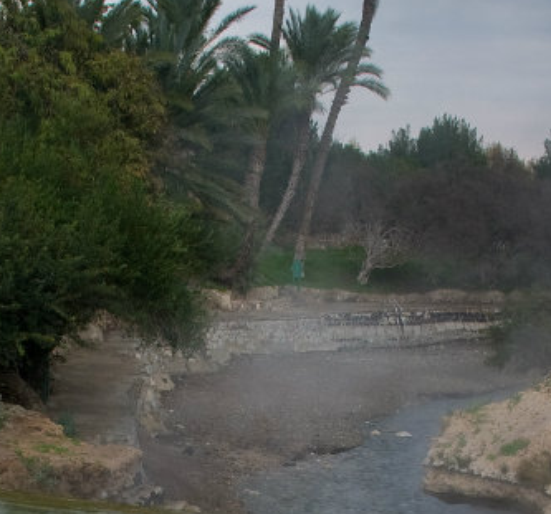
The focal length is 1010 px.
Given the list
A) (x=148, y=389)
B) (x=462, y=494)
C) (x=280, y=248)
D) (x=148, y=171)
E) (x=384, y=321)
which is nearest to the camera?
(x=462, y=494)

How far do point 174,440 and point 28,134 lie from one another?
6.57m

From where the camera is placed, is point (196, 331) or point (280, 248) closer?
point (196, 331)

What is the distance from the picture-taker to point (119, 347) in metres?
24.0

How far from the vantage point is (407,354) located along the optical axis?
112ft

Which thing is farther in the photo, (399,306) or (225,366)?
(399,306)

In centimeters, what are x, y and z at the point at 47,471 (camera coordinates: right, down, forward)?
(-243, 229, 1051)

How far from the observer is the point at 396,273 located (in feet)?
153

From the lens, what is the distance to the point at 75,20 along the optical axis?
2521 cm

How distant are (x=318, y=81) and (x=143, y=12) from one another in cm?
908

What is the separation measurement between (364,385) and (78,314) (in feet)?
45.4

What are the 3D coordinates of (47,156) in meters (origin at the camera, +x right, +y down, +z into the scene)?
(-3.87, -1.70, 17.13)

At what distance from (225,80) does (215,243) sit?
16.1ft

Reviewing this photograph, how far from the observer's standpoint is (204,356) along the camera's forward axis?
2811cm

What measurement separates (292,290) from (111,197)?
2227cm

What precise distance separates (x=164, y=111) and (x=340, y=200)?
77.8 ft

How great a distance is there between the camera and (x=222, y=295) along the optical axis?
34.0m

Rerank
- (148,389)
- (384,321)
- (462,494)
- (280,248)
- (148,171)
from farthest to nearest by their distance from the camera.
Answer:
(280,248) > (384,321) > (148,171) > (148,389) > (462,494)

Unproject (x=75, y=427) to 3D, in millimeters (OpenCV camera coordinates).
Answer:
(-2941, 2499, 14570)

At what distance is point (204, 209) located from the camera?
1200 inches

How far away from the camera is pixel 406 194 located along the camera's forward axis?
46818mm

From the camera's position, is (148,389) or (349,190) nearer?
(148,389)

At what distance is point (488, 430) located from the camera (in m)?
17.4
